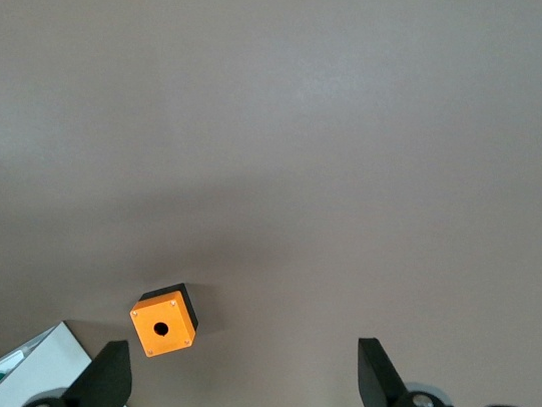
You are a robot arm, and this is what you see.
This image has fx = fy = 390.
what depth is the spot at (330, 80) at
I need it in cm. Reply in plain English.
Maybe 55.9 cm.
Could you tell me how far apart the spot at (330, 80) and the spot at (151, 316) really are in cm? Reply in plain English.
I get 42.9 cm.
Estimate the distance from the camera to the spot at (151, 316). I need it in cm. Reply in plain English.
56.4 cm or so.
